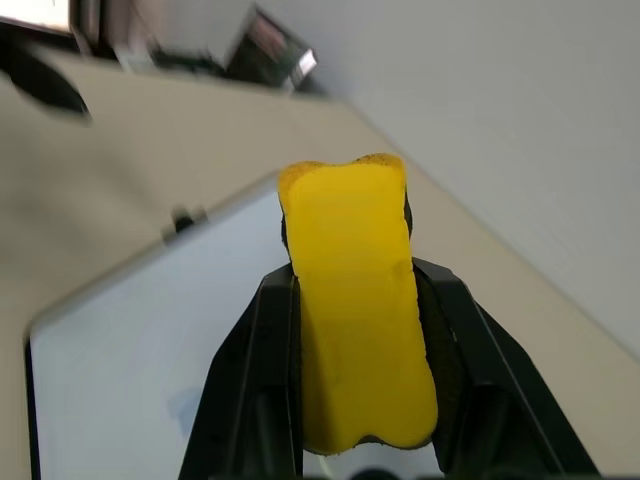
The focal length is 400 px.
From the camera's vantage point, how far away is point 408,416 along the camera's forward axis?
2.83 inches

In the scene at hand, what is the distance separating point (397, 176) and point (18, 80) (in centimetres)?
25.2

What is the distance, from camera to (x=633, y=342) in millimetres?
492

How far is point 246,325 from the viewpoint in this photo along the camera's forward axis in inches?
2.83

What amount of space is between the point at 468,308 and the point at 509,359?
0.038 ft

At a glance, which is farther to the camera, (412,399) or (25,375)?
(25,375)

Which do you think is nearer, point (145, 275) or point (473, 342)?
point (473, 342)

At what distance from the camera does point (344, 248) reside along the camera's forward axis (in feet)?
0.274

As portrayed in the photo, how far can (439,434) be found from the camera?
0.071m

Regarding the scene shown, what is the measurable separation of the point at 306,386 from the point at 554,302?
542mm

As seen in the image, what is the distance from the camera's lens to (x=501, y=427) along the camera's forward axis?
61 mm

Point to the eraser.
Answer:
[359,301]

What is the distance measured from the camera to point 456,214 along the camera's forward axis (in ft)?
1.992

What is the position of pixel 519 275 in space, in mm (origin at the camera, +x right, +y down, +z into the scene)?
(279, 49, 534)

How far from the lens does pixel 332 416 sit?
7.3cm

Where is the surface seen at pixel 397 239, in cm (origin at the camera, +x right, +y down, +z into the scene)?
(1.8, 0.0, 8.5)

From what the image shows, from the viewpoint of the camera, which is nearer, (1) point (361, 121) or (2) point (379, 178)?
(2) point (379, 178)
